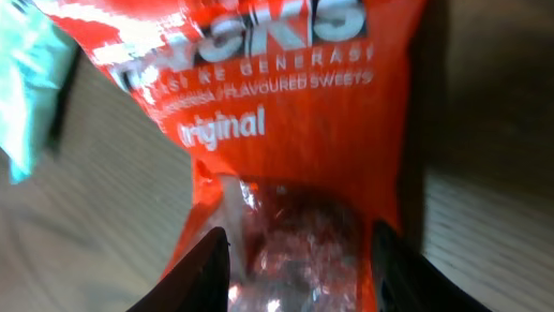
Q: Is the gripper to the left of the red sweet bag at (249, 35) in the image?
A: no
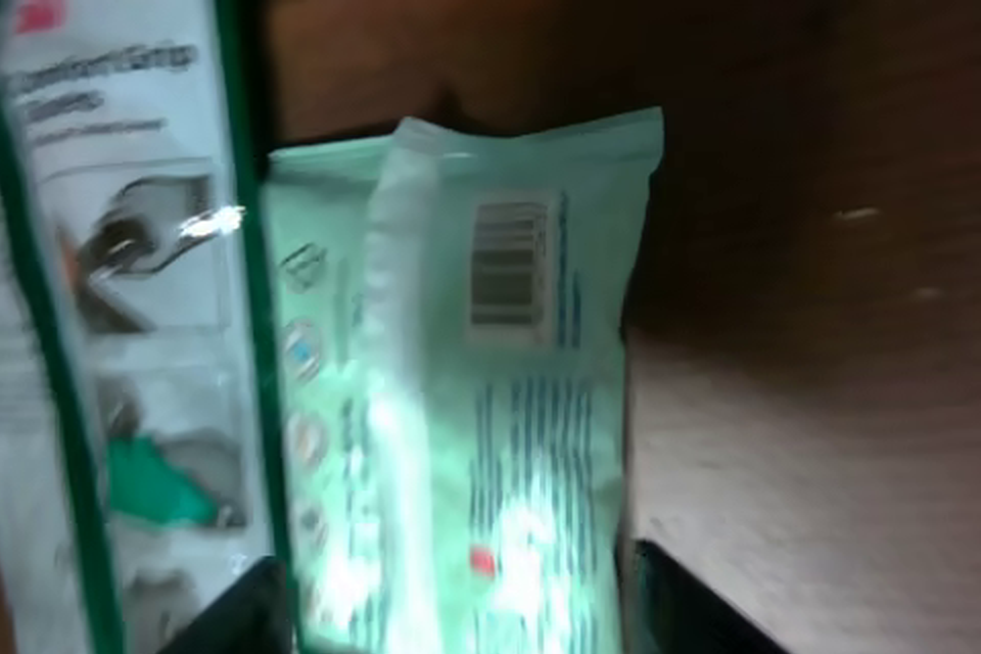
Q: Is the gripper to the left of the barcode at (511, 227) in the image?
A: yes
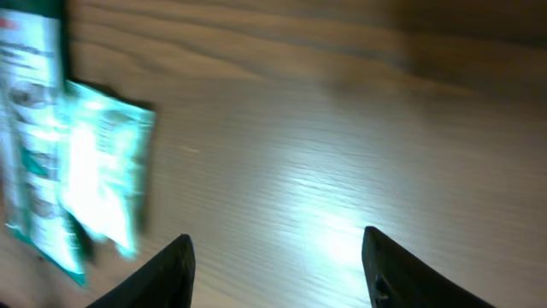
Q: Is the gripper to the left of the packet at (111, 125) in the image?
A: no
